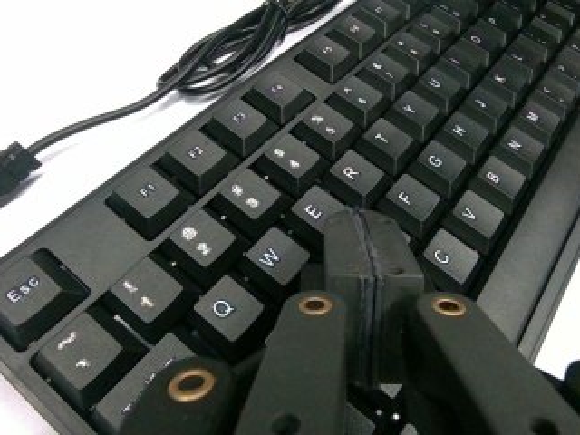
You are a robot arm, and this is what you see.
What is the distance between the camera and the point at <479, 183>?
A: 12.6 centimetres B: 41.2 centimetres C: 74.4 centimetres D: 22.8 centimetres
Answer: A
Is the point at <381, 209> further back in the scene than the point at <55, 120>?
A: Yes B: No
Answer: B
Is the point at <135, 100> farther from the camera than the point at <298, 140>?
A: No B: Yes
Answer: B
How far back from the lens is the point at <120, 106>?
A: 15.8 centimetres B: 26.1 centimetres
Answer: A
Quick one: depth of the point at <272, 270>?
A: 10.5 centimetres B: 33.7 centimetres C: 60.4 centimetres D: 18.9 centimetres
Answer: A
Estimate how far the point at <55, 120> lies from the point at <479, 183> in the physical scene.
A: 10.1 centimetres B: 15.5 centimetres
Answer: B
